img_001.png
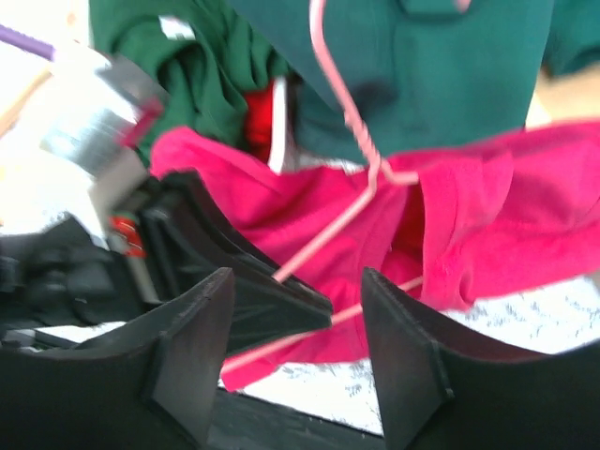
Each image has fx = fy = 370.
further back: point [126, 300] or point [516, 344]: point [516, 344]
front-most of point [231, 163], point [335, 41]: point [335, 41]
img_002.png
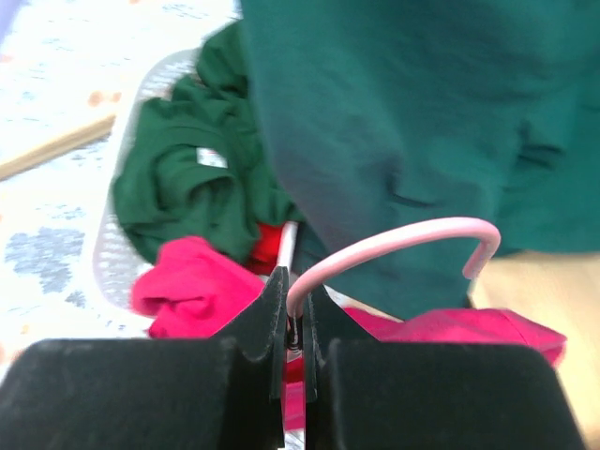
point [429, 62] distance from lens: 0.249 metres
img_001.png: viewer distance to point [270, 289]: 0.203 metres
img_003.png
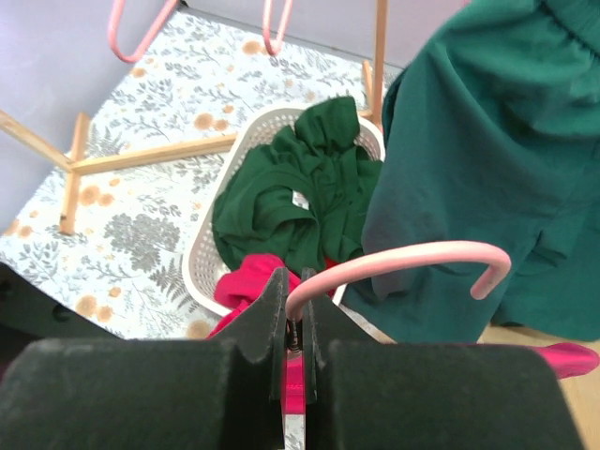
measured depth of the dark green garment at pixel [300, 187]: 0.534 metres
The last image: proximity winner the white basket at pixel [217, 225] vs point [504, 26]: point [504, 26]
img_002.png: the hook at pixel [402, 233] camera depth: 0.090 metres
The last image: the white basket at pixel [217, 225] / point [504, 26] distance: 0.436 metres
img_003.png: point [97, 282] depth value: 0.647 metres
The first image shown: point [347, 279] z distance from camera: 0.304 metres
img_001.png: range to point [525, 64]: 0.262 metres
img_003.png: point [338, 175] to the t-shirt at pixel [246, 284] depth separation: 0.084 metres
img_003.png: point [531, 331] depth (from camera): 0.514 metres
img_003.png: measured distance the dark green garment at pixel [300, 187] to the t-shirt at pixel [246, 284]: 0.158 metres
